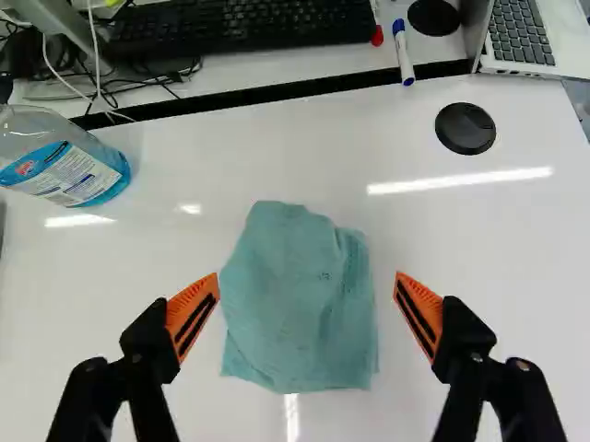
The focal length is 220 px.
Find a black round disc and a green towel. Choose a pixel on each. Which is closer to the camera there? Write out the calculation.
Black round disc: pixel (466, 127), depth ≈ 33.1 cm
Green towel: pixel (300, 305), depth ≈ 25.7 cm
Depths: 25.7 < 33.1
Closer to the camera: green towel
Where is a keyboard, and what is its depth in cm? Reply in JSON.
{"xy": [240, 25], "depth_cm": 34.8}
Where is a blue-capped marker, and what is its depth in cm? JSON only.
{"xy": [404, 51], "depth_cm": 34.4}
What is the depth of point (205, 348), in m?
0.287
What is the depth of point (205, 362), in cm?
28.4
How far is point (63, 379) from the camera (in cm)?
28.6
